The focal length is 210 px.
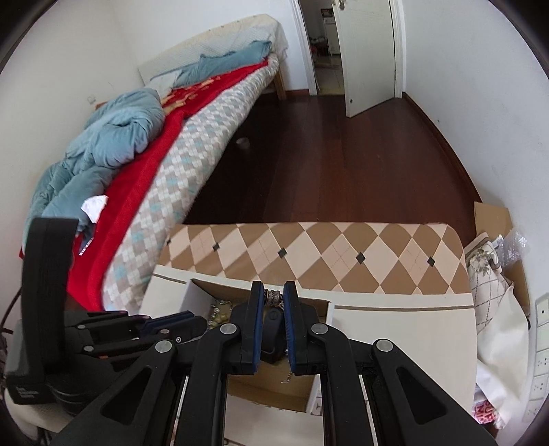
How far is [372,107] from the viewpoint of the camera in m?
1.43

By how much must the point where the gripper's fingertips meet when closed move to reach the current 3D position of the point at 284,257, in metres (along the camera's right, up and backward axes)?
(0.016, -0.001, -0.199)

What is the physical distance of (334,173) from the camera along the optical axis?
1053mm

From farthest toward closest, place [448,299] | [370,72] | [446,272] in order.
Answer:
[370,72] > [446,272] > [448,299]

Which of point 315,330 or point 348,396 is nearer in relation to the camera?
point 348,396

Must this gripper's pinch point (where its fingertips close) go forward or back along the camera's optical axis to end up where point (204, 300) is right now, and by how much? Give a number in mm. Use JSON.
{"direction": "forward", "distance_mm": 156}

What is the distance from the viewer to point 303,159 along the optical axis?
117.0 cm

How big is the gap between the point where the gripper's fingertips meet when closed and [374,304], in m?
0.20

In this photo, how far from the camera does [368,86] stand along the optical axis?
124.7cm

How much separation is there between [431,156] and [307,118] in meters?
0.96

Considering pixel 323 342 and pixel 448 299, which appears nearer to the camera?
pixel 323 342

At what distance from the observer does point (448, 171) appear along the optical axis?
2.943ft

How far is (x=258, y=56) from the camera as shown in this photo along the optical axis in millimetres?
1169

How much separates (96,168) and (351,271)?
82.2 cm

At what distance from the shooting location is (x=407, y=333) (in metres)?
0.22

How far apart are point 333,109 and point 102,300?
1877 millimetres

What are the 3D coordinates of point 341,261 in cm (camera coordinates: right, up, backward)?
(10.2, -4.1, -30.1)

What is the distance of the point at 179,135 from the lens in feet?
2.07

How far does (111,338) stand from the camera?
0.396 feet

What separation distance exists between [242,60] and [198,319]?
1729 mm

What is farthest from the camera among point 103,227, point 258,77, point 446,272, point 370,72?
point 370,72

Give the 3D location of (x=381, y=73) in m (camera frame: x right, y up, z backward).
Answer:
(0.907, 1.339, -1.224)

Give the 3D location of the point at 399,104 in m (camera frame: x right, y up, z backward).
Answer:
(1.163, 1.182, -1.421)

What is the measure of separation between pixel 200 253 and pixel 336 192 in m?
0.78

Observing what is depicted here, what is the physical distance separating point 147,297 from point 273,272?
24.8 centimetres

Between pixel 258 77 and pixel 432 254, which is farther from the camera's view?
pixel 258 77

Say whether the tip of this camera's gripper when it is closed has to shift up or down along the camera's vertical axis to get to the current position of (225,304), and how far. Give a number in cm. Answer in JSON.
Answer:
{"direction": "down", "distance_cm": 7.1}
